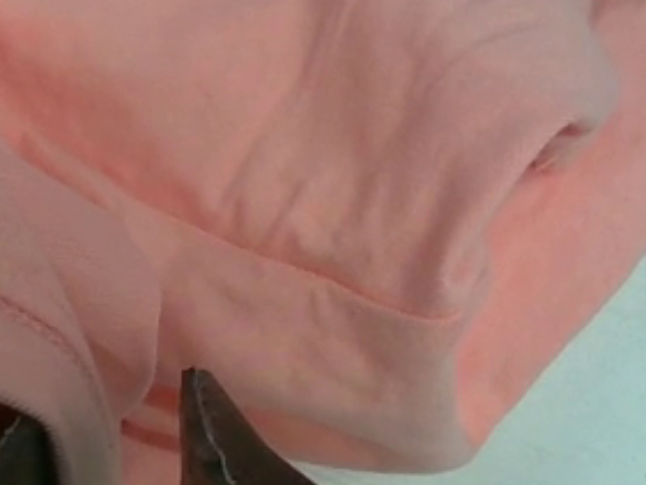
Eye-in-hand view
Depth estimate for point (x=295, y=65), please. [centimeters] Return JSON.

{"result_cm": 18.0}

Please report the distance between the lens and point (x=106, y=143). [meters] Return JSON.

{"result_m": 0.189}

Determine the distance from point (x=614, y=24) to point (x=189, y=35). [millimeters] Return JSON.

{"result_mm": 103}

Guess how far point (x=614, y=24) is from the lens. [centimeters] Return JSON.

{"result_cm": 22.9}

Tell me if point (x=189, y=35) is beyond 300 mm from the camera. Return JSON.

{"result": false}

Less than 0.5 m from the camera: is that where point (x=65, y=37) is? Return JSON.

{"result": true}

